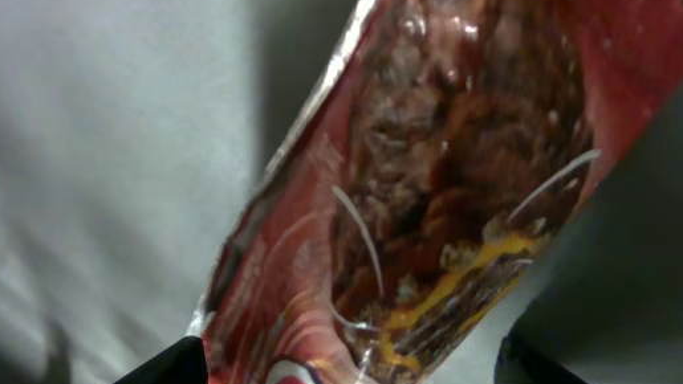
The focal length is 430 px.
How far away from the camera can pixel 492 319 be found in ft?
0.283

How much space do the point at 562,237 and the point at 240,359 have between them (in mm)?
64

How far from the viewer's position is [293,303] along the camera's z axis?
2.66 inches

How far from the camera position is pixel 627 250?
7.3 centimetres

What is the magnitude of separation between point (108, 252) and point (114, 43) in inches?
2.22

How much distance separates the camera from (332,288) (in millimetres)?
60

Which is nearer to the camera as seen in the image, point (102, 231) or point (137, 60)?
point (137, 60)

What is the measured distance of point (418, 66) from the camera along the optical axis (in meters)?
0.045

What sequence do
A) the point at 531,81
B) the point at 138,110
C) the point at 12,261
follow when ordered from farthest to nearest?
1. the point at 12,261
2. the point at 138,110
3. the point at 531,81

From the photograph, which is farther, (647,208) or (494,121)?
(647,208)

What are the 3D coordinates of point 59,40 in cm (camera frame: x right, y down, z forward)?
(-5.9, -3.1, 9.1)

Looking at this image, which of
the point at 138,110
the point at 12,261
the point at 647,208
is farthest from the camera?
the point at 12,261

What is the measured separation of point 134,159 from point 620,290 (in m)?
0.104

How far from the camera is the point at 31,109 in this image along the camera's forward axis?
10.2 cm

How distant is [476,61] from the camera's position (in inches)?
1.74

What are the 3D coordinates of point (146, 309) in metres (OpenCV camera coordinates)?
(-0.055, 0.033, 0.122)

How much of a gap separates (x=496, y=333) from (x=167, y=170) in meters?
0.080

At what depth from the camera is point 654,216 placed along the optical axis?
7.0cm

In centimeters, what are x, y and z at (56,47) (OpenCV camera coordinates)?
(-6.0, -3.0, 9.2)

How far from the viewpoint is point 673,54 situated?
5.5 cm

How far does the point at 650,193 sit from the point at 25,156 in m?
0.136

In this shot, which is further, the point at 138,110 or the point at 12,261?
the point at 12,261
